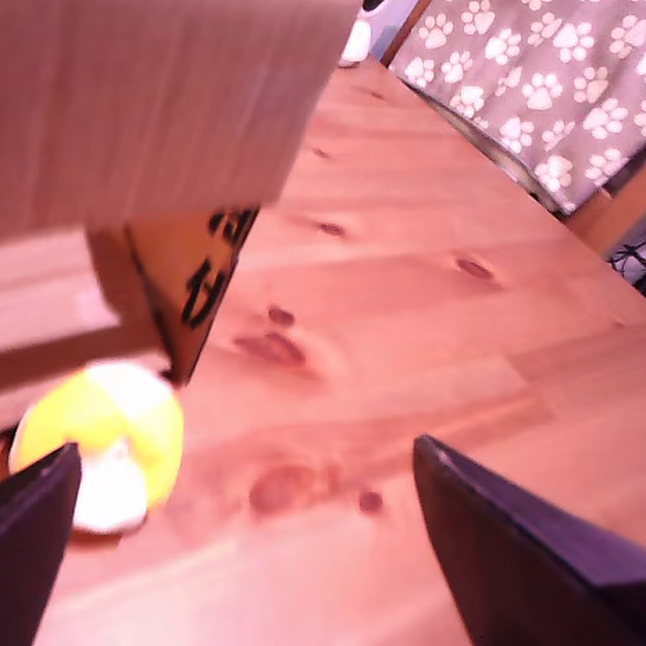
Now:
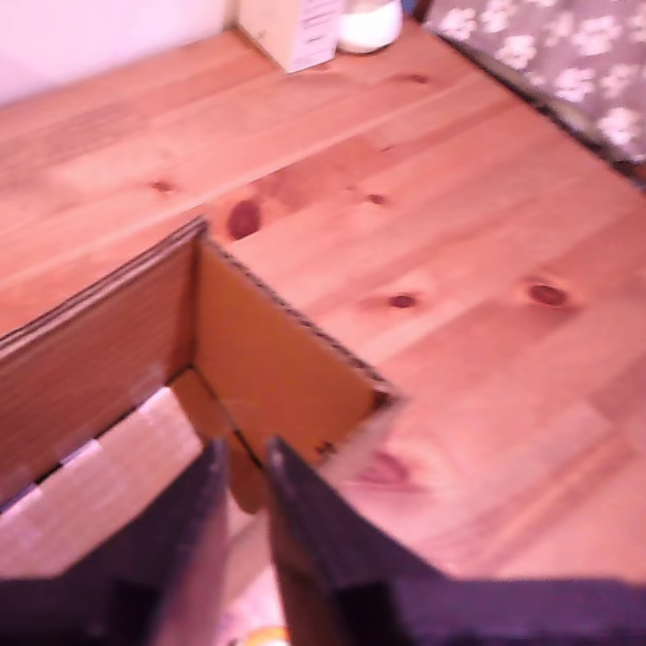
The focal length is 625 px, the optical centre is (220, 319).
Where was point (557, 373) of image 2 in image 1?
[477, 328]
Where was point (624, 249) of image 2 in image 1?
[550, 261]
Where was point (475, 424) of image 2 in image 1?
[387, 342]
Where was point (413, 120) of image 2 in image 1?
[367, 116]
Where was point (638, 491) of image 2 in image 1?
[553, 447]
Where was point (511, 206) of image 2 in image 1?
[449, 199]
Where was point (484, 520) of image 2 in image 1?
[382, 424]
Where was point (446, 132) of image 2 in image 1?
[396, 134]
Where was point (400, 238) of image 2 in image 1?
[338, 185]
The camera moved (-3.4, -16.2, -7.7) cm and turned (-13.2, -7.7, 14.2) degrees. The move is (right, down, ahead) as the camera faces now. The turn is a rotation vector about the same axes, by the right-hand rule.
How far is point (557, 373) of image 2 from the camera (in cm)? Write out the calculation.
In image 1: (477, 328)
Lens distortion: small
Corrected for the turn = (477, 328) rotated by (13.2, 7.7, -14.2) degrees = (568, 96)
Disparity in y = 96 - 373 = -277 px
Pixels from centre = 96 - 319 = -223 px
Depth = (focal length * move down - pixels from centre * move ahead) / disparity = (625 * (-16.2) - (-223) * (-7.7)) / (-277) = (-10125 - 1717.1) / (-277) = -11842.1 / (-277) = 42.8 cm
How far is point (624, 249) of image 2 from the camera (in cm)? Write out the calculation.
In image 1: (550, 261)
Lens distortion: small
Corrected for the turn = (550, 261) rotated by (13.2, 7.7, -14.2) degrees = (646, -7)
Disparity in y = -7 - 249 = -256 px
Pixels from centre = -7 - 319 = -326 px
Depth = (focal length * move down - pixels from centre * move ahead) / disparity = (625 * (-16.2) - (-326) * (-7.7)) / (-256) = (-10125 - 2510.2) / (-256) = -12635.2 / (-256) = 49.4 cm
